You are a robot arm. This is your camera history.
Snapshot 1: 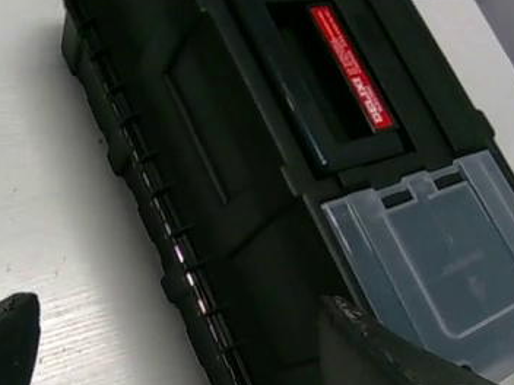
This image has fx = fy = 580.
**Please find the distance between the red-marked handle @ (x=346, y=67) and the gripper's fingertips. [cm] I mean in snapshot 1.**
The straight-line distance between the gripper tips and the red-marked handle @ (x=346, y=67) is 24.4 cm.

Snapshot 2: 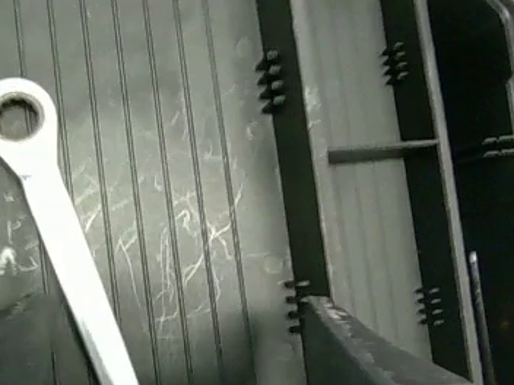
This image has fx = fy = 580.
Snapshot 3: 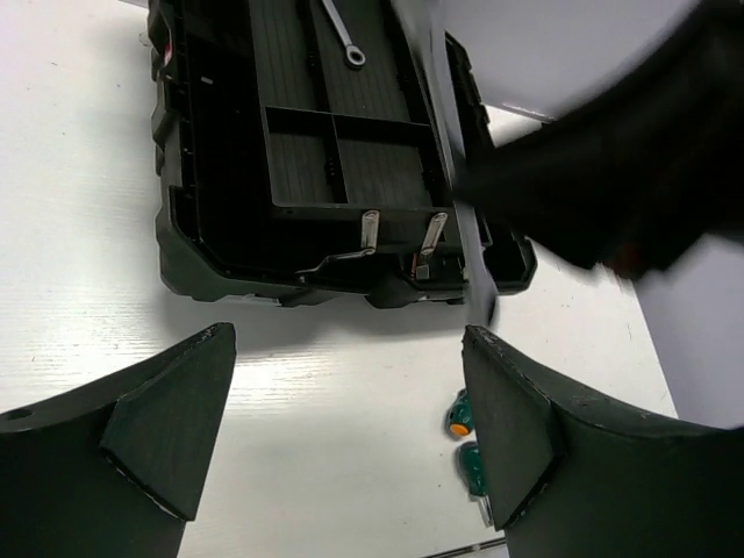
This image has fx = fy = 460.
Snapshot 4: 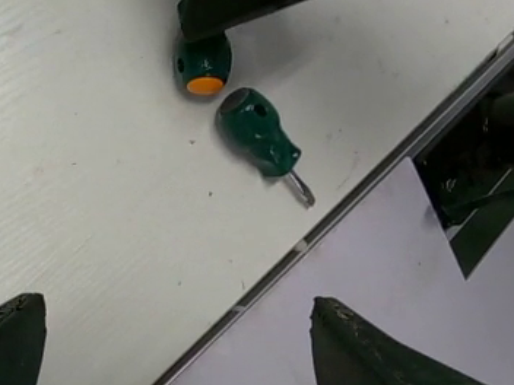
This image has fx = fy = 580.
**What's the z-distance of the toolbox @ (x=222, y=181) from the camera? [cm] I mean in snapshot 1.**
Seen from the camera, the toolbox @ (x=222, y=181) lies at a depth of 33.4 cm.

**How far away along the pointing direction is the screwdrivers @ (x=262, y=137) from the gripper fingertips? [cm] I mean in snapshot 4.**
The remaining forward travel before the fingers are even with the screwdrivers @ (x=262, y=137) is 19.3 cm.

